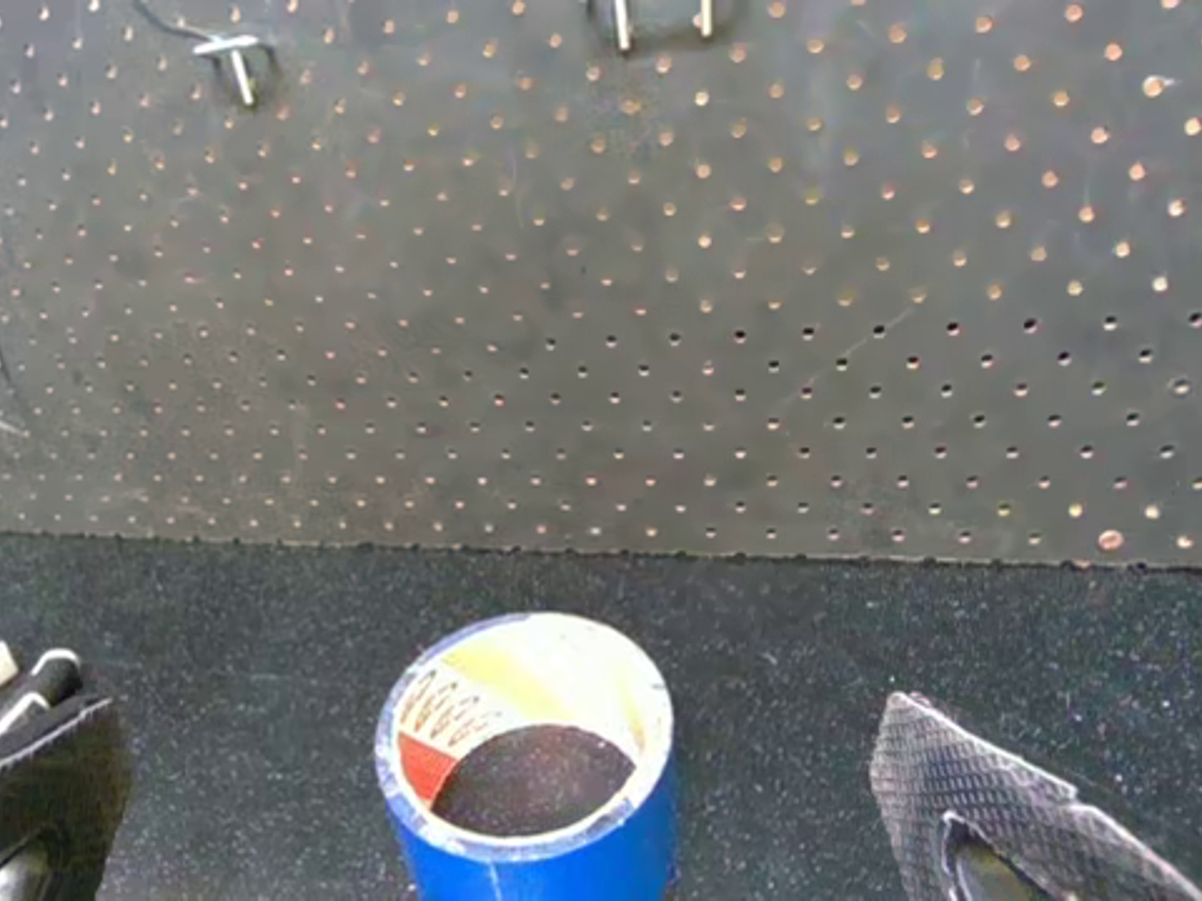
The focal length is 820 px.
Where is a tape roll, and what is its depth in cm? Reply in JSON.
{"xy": [524, 724], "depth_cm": 29.4}
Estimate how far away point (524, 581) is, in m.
0.380
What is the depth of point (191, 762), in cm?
31.1
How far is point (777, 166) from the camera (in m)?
0.300
